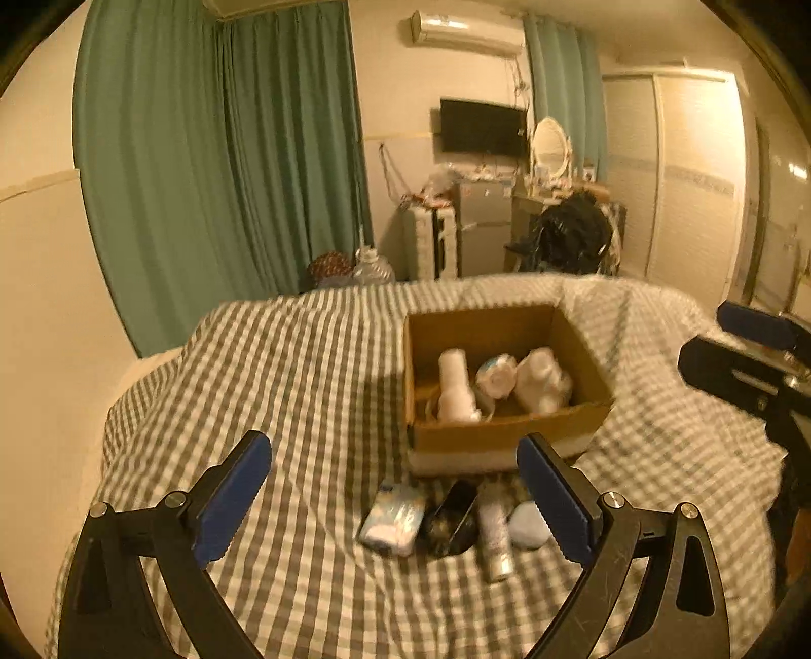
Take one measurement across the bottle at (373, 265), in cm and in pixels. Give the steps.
True size: about 19.1 cm
Edge pixels: (356, 265), (390, 265)
Apparent size = 390 - 356 = 34 px
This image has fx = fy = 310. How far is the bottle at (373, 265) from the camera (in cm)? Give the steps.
Distance = focal length * true size / apparent size = 310 * 19.1 / 34 = 174.1 cm
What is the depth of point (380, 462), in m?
0.341
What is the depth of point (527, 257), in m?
1.383
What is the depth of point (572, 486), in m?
0.072
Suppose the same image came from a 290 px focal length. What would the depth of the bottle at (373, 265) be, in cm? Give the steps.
Distance = focal length * true size / apparent size = 290 * 19.1 / 34 = 162.9 cm
